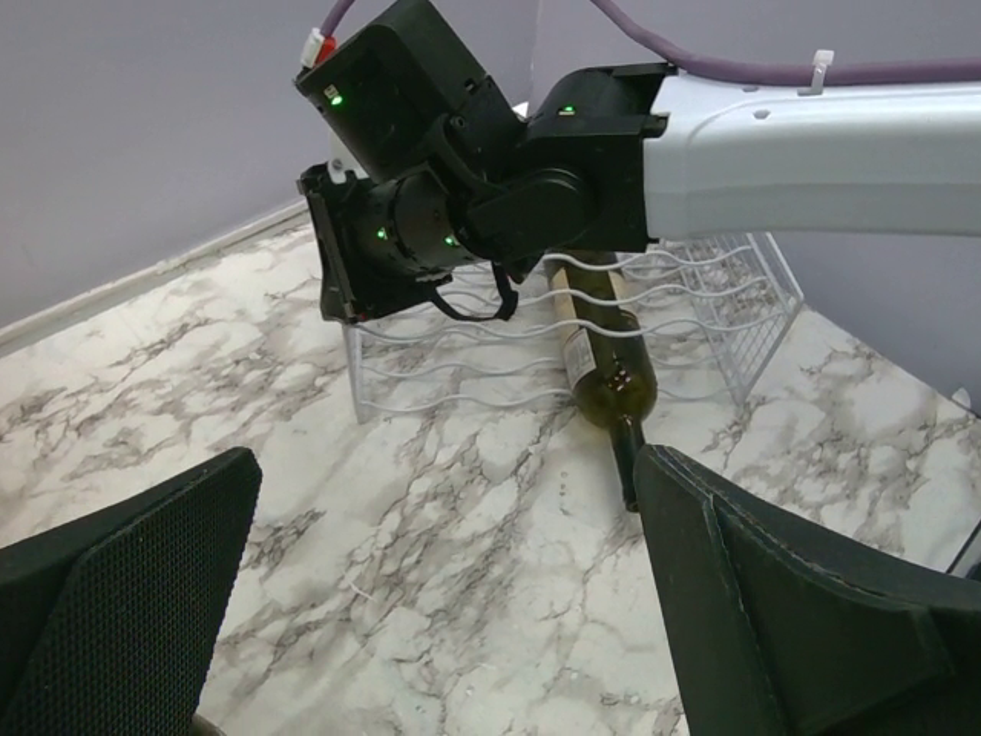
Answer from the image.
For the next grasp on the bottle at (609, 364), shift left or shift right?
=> right
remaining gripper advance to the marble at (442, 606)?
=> about 4.3 in
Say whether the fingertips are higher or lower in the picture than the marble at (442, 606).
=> higher
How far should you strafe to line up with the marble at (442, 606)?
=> left 0.8 in
